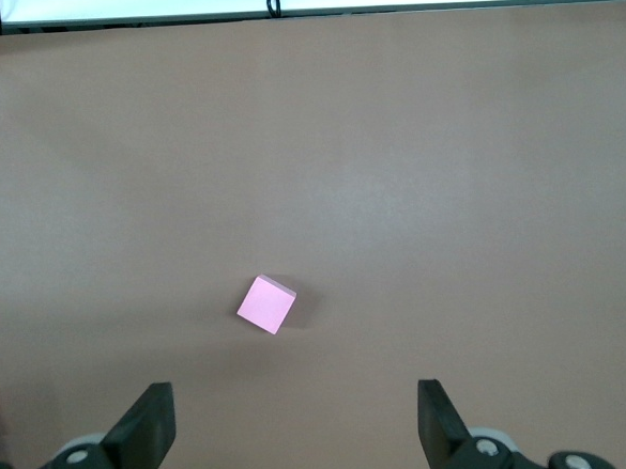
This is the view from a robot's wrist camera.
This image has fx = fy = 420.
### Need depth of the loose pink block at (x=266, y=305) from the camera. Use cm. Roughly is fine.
I'd say 58 cm.

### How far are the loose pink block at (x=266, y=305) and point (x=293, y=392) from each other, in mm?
It's about 162 mm.

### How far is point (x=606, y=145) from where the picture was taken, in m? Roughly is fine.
About 0.65 m.

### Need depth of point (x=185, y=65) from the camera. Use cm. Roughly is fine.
Point (x=185, y=65) sits about 65 cm away.

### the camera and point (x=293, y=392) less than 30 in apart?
yes

